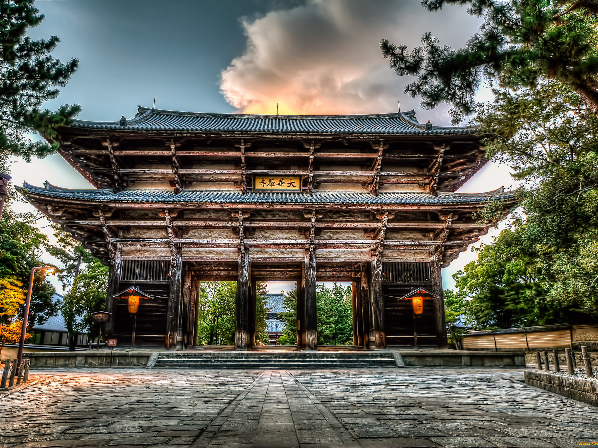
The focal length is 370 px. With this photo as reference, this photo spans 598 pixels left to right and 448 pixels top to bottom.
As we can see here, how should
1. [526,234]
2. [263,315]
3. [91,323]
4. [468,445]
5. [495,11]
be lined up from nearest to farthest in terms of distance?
[468,445]
[495,11]
[526,234]
[91,323]
[263,315]

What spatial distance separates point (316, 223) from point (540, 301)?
40.8ft

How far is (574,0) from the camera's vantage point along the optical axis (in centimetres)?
607

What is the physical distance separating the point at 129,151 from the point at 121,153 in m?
0.29

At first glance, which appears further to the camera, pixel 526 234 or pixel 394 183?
pixel 394 183

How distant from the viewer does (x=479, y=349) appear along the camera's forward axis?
75.3 ft

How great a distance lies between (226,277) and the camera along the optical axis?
18.3 m

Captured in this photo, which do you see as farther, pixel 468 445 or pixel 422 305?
pixel 422 305

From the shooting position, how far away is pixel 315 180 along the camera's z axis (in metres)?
16.4

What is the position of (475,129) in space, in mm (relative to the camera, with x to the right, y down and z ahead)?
(6504, -3472, 13759)

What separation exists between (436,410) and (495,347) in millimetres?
20210

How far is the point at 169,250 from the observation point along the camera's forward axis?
49.3 ft

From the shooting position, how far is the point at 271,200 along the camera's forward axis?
14.2 meters

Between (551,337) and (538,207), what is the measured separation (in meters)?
9.82

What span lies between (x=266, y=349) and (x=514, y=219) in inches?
434

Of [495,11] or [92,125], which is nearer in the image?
[495,11]

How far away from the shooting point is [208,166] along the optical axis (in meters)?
16.3

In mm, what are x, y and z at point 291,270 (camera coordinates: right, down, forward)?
(-395, 2249, 17871)

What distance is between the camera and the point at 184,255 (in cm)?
1515

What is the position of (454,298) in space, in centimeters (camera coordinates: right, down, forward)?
(1177, 567, 2829)

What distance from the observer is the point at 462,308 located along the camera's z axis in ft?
85.6

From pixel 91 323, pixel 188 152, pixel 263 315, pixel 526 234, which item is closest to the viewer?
pixel 526 234

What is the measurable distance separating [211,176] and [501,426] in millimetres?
14411
